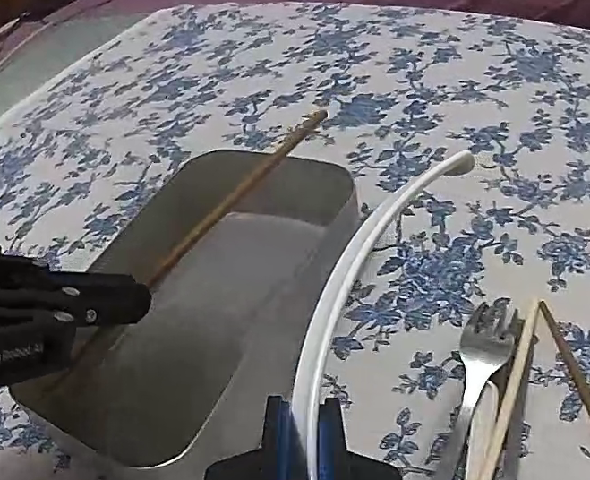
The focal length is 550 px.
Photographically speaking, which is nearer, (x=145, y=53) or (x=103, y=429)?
(x=103, y=429)

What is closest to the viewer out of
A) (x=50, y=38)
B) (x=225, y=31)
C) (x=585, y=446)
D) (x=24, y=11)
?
(x=585, y=446)

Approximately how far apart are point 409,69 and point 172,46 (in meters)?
0.344

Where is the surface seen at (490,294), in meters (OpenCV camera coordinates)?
(0.112, 0.030, 0.303)

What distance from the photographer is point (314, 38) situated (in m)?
0.629

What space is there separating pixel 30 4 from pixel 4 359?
1.957 meters

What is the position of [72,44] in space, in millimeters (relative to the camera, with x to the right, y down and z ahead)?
(-370, -332, 832)

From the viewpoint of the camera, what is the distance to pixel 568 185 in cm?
35.9

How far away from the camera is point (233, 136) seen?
484mm

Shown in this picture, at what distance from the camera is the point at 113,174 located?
470 mm

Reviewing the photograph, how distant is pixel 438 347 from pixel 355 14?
1.706 ft

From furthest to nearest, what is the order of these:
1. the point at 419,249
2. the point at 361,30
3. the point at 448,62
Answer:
the point at 361,30 > the point at 448,62 > the point at 419,249

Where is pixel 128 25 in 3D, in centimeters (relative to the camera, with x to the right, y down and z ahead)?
(-27.2, -35.6, 83.2)

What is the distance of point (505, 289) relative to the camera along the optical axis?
11.94 inches

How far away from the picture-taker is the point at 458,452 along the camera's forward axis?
235mm

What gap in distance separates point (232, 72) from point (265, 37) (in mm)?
100

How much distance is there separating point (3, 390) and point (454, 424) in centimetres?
27.6

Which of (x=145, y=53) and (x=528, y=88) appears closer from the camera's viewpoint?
(x=528, y=88)

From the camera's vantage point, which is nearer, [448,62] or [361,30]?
[448,62]

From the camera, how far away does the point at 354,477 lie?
0.302ft

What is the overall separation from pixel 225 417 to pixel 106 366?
0.121m

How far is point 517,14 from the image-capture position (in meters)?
0.884

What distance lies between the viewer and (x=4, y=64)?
869 millimetres
